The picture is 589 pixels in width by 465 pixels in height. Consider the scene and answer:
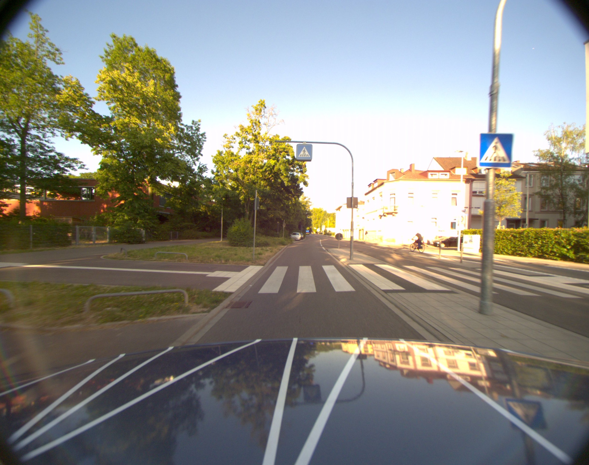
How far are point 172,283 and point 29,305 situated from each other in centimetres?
278

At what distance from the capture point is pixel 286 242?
73.2 ft

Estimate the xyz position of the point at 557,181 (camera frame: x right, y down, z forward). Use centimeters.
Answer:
(3571, -725, 2824)

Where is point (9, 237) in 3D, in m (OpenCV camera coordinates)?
(-16.29, 0.16, 11.76)

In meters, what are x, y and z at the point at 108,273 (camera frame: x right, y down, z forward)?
(-6.76, 1.39, 7.46)

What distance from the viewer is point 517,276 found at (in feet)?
26.7

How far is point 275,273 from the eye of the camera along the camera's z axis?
8446 millimetres

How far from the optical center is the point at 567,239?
35.3ft

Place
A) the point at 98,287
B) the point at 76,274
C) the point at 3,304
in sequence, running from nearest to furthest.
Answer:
the point at 3,304 < the point at 98,287 < the point at 76,274

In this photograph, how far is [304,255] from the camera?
1413 centimetres

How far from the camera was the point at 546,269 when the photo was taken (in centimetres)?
937

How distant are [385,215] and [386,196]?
2899 millimetres

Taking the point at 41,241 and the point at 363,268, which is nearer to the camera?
the point at 363,268

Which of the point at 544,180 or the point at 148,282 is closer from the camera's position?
the point at 148,282

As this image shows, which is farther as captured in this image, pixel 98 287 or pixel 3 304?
pixel 98 287

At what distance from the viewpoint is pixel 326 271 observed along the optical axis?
8.43 m

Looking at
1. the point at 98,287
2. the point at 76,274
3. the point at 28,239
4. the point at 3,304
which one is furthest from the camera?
the point at 28,239

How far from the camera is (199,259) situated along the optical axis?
416 inches

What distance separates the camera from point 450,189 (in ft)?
98.7

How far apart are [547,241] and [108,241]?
101ft

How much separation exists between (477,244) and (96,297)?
2183 cm

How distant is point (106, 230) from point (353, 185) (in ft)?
82.1

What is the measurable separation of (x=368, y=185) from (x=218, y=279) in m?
39.7
